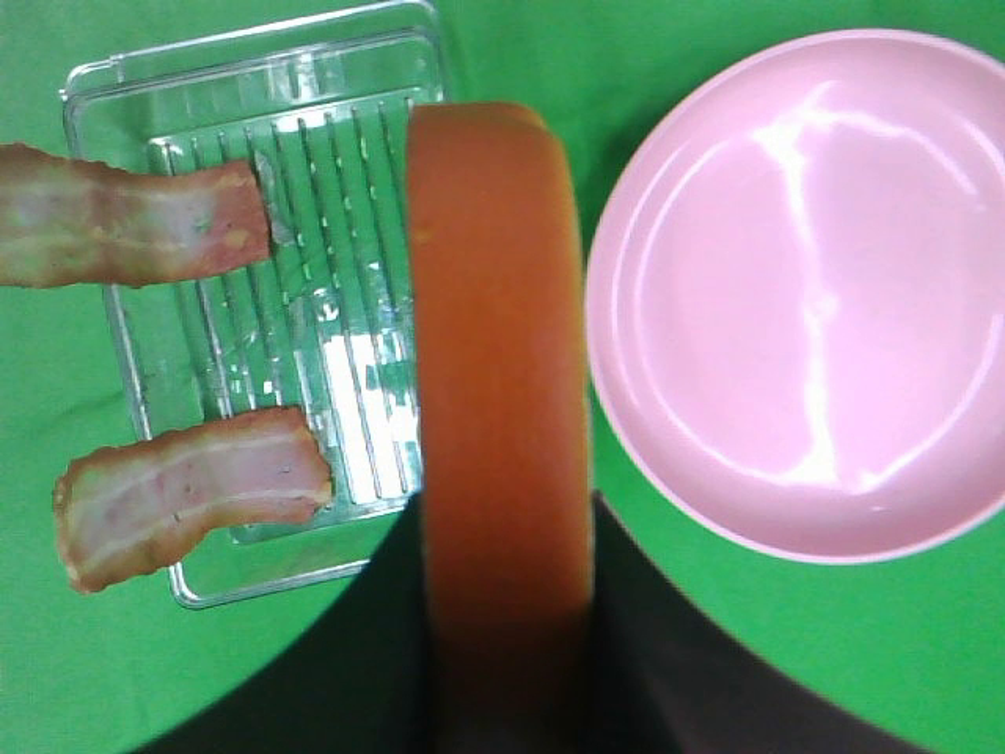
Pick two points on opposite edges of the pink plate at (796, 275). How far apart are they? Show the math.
Real span ≈ 20.2 cm
Edges: (796, 41), (796, 558)
Apparent span = 558 - 41 = 517 px
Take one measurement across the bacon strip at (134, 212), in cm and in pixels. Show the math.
Real span ≈ 4.5 cm
Edges: (134, 173), (134, 286)
Apparent span = 286 - 173 = 113 px
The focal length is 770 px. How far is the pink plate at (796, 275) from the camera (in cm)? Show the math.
Depth = focal length · real span / apparent span = 770 · 20.2 / 517 = 30.1 cm
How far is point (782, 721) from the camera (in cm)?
6.2
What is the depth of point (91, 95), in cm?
31.1
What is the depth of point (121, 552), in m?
0.247
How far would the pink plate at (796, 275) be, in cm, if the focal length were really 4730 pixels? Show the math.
Depth = focal length · real span / apparent span = 4730 · 20.2 / 517 = 184.8 cm
